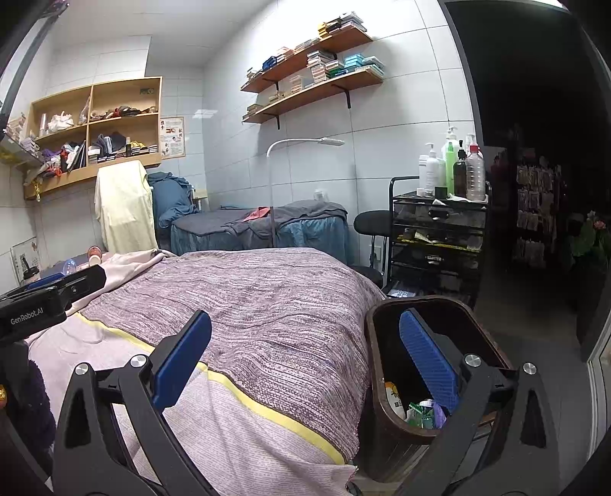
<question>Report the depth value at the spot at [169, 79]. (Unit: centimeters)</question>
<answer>222.9 cm from the camera.</answer>
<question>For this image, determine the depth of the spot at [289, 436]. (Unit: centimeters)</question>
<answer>14.3 cm or so.</answer>
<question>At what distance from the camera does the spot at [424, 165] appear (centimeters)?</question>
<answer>Estimated at 79.2 cm.</answer>
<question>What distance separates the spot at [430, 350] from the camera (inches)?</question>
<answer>Somewhere near 3.2 in.</answer>
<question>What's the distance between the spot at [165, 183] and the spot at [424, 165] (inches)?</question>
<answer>approx 103.0 in</answer>
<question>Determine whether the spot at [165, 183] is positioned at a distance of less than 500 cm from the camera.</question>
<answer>Yes.</answer>
